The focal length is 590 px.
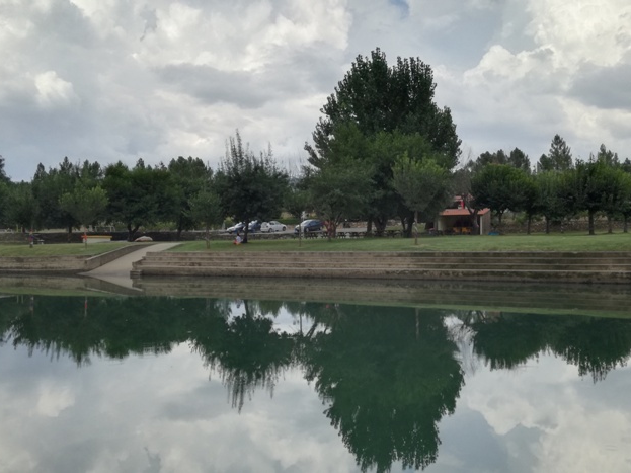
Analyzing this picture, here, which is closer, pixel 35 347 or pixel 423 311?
pixel 35 347

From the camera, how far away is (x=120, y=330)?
15.7m

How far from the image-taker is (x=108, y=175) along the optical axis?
4984cm

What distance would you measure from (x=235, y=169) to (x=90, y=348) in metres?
22.7

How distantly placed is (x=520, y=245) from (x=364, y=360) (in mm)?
18418

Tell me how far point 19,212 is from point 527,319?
146ft

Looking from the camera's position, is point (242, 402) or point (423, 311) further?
point (423, 311)

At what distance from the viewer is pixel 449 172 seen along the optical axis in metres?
38.7

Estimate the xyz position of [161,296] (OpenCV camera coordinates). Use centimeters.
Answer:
(-601, 233, 2299)

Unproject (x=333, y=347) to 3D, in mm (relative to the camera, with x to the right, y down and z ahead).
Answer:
(403, 2474, 13130)

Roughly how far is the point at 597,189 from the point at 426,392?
33654 mm

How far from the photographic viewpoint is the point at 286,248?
3299 centimetres

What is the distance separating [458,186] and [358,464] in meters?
45.6

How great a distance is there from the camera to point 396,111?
44.5 meters

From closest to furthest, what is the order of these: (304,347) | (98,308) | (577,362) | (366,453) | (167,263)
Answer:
1. (366,453)
2. (577,362)
3. (304,347)
4. (98,308)
5. (167,263)

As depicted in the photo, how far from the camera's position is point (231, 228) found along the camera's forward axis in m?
61.5

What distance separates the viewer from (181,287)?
86.5 feet

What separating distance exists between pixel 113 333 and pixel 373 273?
47.4 feet

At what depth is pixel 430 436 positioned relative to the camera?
751 centimetres

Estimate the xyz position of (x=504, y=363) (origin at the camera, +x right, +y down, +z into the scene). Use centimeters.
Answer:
(361, 241, 1129)

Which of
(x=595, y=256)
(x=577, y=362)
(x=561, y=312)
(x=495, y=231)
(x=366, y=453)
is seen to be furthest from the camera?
(x=495, y=231)

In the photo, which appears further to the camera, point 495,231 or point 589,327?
point 495,231

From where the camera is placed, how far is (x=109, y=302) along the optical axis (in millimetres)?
21523
